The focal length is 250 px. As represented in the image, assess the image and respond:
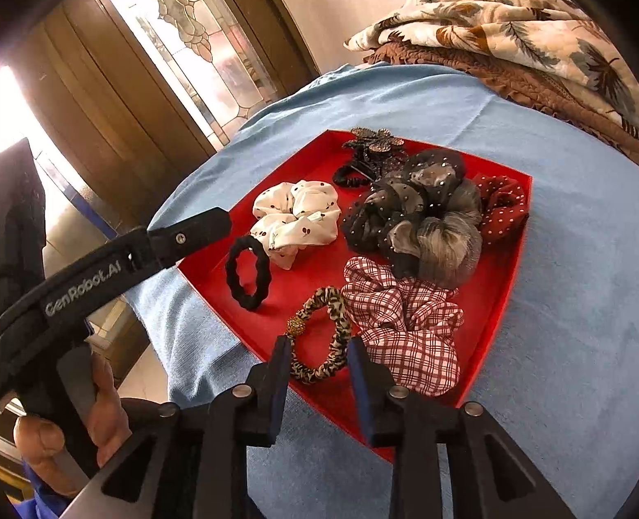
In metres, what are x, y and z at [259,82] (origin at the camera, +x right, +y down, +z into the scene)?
(-0.233, -0.712, 0.802)

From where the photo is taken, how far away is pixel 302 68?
2.842 feet

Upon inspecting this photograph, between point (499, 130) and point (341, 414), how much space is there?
0.381 metres

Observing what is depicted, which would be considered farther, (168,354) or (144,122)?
(144,122)

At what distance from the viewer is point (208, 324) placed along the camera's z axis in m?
0.207

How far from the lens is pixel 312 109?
1.477 feet

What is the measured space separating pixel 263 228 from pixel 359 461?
0.185 metres

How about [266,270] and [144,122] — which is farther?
[144,122]

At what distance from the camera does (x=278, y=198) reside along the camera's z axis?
0.225 meters

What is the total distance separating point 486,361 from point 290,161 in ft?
0.845

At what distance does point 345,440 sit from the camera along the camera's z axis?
0.120 metres

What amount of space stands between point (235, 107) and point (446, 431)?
3.412 feet

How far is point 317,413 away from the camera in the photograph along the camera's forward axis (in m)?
0.134

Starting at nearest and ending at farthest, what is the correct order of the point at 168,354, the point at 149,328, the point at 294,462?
1. the point at 294,462
2. the point at 168,354
3. the point at 149,328

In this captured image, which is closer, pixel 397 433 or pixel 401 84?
pixel 397 433

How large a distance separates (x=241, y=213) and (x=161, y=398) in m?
0.864

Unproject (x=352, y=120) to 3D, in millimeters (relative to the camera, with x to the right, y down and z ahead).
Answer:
(51, -221, 353)

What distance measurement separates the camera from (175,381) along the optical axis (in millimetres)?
176

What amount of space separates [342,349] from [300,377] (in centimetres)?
3.4

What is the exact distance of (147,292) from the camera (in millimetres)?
298

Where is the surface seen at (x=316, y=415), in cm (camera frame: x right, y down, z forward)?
(-0.2, 9.6, 13.3)

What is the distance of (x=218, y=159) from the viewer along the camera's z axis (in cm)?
43.1

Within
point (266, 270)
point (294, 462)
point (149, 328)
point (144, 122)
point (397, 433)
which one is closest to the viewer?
point (397, 433)
